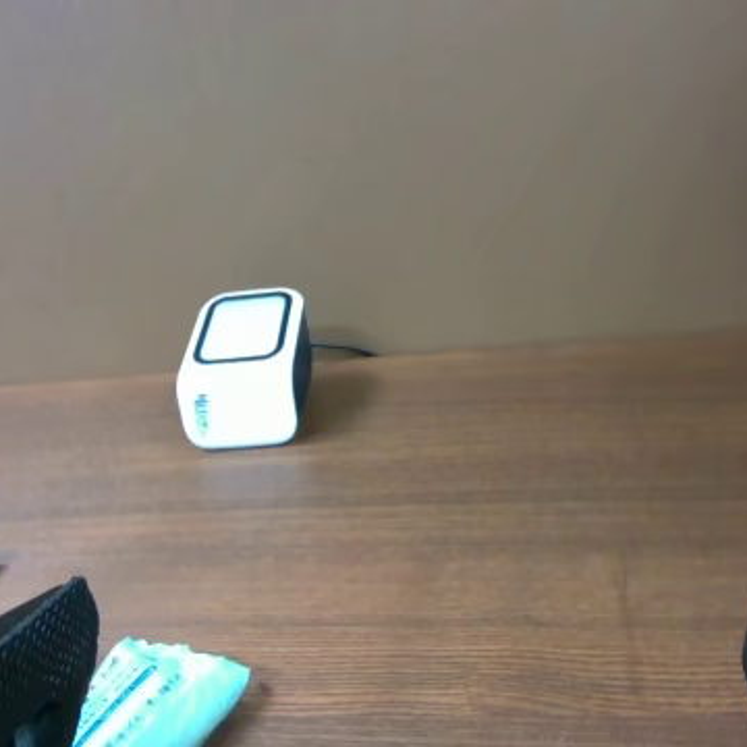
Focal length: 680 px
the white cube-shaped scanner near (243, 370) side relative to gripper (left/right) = left
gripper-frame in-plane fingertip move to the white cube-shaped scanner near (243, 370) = left: 0.13 metres, down: 0.14 metres
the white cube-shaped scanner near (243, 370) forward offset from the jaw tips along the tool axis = 0.38 metres
